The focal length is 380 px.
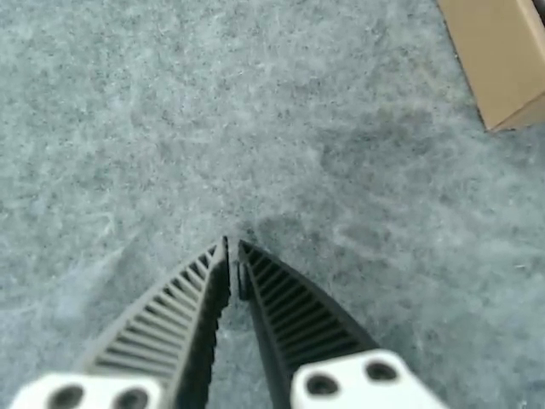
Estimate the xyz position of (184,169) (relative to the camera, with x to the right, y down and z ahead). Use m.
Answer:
(-0.033, -0.015, 0.147)

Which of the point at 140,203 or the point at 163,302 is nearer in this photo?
the point at 163,302

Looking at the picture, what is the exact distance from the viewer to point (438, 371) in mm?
134

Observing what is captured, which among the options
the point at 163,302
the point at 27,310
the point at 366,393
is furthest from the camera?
the point at 27,310

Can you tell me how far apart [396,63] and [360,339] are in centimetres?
11.9

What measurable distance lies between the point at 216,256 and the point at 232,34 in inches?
3.79

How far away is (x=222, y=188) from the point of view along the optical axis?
0.146 m

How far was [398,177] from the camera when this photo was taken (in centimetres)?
14.7

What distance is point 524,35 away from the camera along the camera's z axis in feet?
0.421

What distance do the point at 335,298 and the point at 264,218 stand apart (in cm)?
3.9

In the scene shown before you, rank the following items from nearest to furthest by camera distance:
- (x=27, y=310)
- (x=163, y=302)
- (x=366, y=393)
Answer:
(x=366, y=393) → (x=163, y=302) → (x=27, y=310)

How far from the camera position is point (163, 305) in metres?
0.097

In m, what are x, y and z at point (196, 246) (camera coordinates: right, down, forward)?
(-0.028, 0.014, 0.141)

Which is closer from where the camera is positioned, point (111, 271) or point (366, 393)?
point (366, 393)

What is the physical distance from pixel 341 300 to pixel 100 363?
0.275 feet

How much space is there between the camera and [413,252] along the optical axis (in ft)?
0.465

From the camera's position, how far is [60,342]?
0.134 meters

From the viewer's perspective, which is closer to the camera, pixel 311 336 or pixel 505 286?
pixel 311 336

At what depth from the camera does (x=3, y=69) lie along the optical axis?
6.07 inches

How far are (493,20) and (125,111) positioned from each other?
14.2 cm

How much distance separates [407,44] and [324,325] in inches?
4.96

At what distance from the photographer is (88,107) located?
0.497 feet

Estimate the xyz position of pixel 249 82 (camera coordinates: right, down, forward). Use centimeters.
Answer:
(-0.9, -5.1, 15.4)
